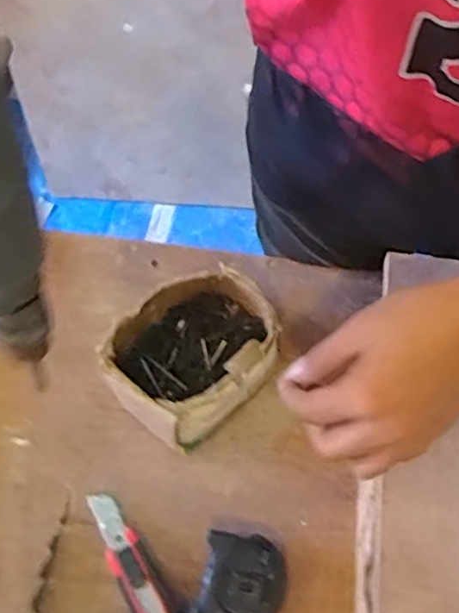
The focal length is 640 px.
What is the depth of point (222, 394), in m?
0.53
